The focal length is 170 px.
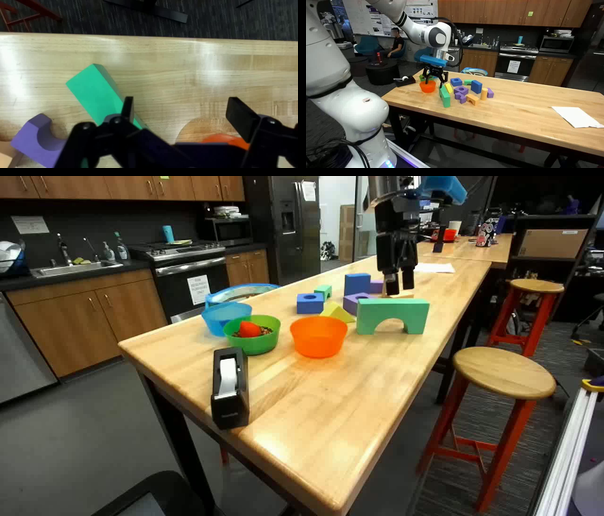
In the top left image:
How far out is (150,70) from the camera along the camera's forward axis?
0.27 metres

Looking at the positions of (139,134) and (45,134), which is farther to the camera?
(45,134)

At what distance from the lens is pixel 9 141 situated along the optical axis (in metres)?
0.24

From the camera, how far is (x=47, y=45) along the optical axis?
0.795 ft

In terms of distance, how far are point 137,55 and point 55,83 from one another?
12.6 centimetres

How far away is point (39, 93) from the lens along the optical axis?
247 mm

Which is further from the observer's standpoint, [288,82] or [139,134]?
[288,82]

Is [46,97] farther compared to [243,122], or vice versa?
[46,97]

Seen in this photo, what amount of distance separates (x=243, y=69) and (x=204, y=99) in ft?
0.28

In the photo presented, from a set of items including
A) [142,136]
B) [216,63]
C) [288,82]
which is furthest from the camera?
[288,82]

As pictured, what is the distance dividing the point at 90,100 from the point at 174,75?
0.462 feet

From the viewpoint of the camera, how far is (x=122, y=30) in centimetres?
117.7

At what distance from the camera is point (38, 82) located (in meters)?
0.24

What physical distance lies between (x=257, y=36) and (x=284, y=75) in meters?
1.30

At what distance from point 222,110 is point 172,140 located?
9.7 cm

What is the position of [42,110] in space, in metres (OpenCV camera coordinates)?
(-0.156, 0.039, 0.250)

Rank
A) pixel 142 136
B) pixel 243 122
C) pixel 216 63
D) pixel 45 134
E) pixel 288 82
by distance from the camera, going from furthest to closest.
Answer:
pixel 288 82 → pixel 216 63 → pixel 45 134 → pixel 243 122 → pixel 142 136

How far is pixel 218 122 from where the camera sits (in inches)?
11.43

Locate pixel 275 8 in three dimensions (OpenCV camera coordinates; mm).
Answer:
(1024, -613, 1380)

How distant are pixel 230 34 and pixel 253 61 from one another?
3.912ft

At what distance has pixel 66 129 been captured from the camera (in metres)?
0.26

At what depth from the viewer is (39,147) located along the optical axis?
8.55 inches

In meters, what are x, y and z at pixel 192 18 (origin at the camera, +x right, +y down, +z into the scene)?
(0.320, -0.485, 1.271)
